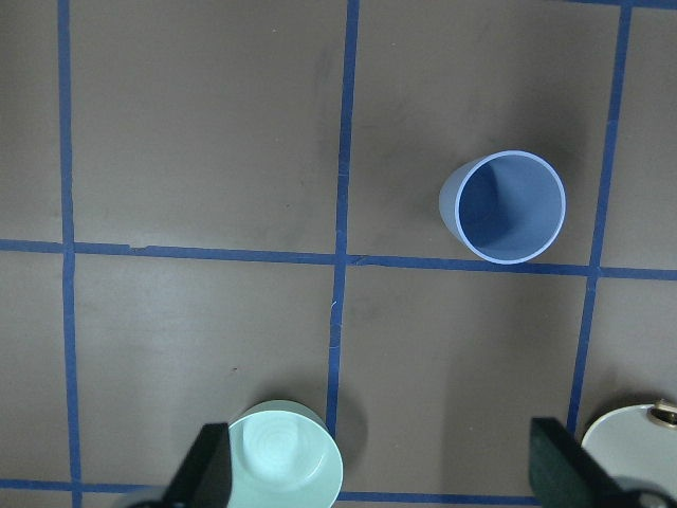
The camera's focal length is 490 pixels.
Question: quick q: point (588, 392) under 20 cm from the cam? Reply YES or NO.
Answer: NO

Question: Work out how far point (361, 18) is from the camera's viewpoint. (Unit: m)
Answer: It's roughly 0.416 m from the lens.

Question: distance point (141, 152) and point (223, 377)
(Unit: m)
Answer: Roughly 0.217 m in a straight line.

